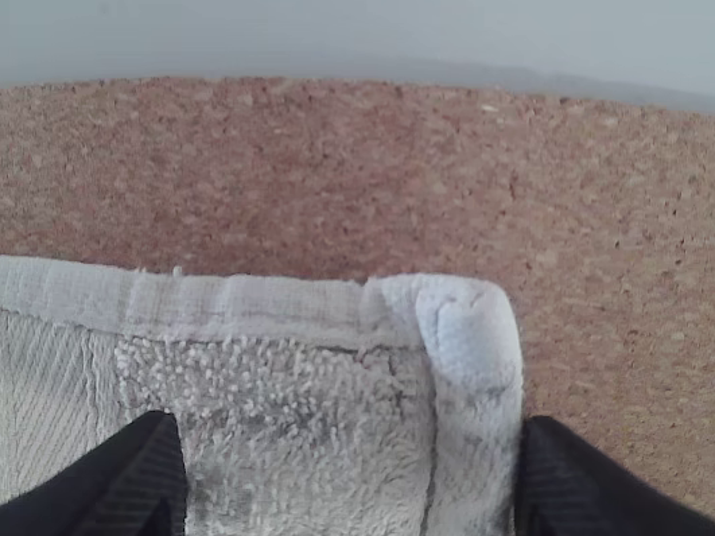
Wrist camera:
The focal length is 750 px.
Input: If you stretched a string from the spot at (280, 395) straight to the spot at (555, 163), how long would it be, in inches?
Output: 2.1 inches.
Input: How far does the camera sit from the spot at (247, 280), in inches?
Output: 4.3 inches.
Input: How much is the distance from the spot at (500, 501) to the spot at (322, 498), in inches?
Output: 1.0 inches.
